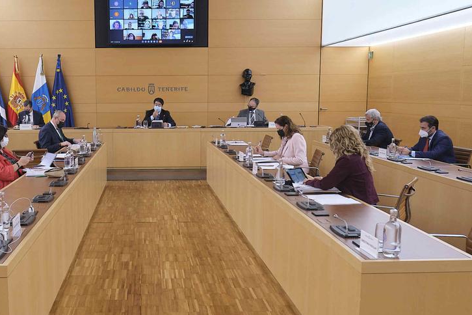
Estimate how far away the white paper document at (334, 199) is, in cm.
428.9
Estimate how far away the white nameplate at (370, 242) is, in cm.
281.2
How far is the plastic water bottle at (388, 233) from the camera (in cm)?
284.4
